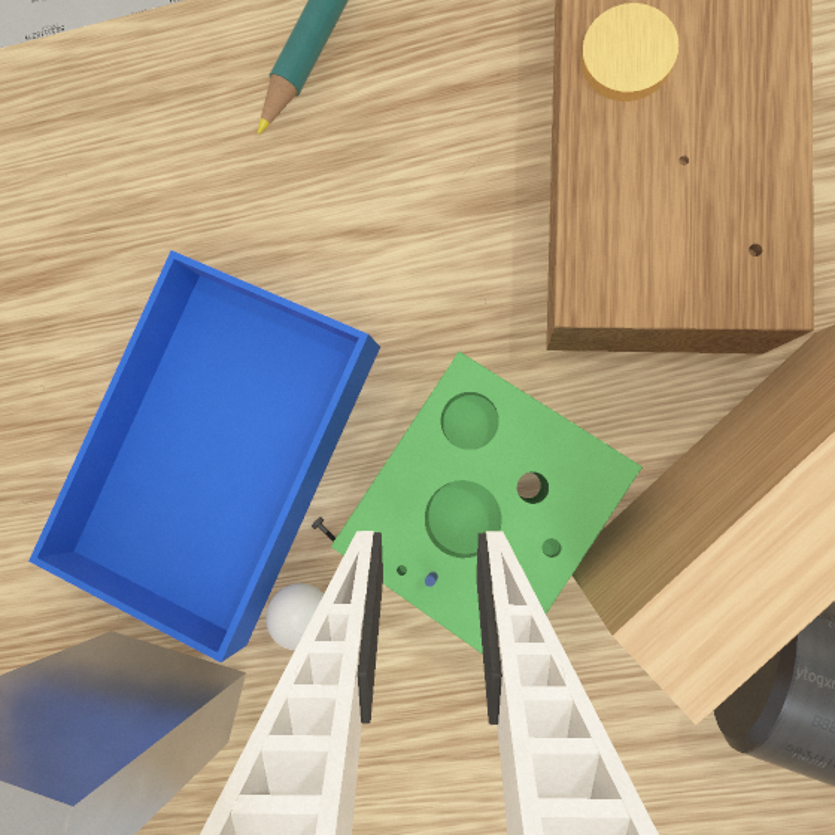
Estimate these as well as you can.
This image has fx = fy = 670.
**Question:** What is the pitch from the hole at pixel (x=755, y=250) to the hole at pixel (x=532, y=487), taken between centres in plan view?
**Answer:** 138 millimeters.

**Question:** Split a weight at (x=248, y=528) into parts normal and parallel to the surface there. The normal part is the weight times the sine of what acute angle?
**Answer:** 90 degrees.

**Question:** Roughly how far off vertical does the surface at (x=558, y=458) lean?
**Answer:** 90 degrees.

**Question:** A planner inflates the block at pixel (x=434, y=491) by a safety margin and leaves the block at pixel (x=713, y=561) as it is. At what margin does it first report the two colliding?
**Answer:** 5 millimeters.

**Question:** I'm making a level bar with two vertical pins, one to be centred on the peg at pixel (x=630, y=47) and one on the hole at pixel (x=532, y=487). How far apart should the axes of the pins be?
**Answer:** 196 millimeters.

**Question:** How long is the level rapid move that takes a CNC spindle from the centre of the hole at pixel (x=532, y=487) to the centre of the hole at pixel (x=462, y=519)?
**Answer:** 32 millimeters.

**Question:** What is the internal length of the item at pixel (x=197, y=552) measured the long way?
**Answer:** 167 millimeters.

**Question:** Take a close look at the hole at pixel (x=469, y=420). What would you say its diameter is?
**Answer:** 25 millimeters.

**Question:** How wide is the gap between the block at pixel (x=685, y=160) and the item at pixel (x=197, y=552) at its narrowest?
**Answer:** 88 millimeters.

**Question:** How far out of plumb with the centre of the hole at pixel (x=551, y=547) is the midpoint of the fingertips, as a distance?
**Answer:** 37 millimeters.

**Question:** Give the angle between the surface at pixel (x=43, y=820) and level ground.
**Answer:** 0 degrees.

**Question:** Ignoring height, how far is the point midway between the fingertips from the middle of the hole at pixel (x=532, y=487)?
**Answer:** 30 millimeters.

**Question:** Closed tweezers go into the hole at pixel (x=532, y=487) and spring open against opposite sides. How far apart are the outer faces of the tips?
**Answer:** 13 millimeters.

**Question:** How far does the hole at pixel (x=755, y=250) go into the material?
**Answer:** 7 millimeters.

